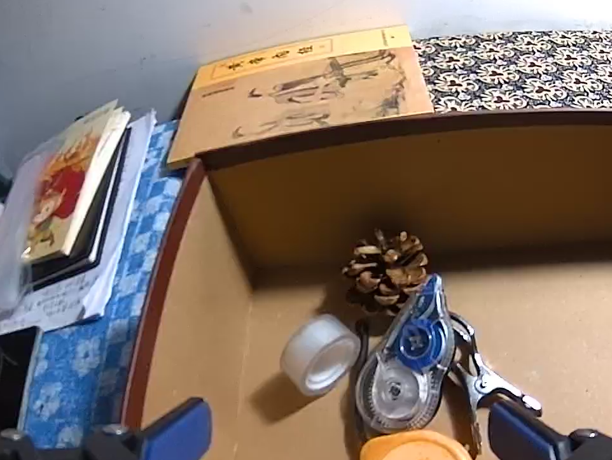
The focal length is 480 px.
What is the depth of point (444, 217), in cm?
28.2
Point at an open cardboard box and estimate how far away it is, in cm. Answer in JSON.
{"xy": [467, 147], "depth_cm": 24.0}
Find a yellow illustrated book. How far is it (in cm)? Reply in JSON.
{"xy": [305, 90], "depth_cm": 43.6}
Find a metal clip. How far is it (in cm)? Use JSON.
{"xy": [493, 383], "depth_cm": 24.2}
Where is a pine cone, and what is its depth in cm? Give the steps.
Location: (386, 268)
Opposite edges: (355, 304), (415, 236)
Span in the image = sqrt((415 - 355)^2 + (304 - 236)^2) = 91 px
True span: about 5.3 cm
Depth = focal length * true span / span in the image = 480 * 5.3 / 91 = 28.0 cm
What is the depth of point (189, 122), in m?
0.45
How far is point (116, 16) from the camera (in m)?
0.43
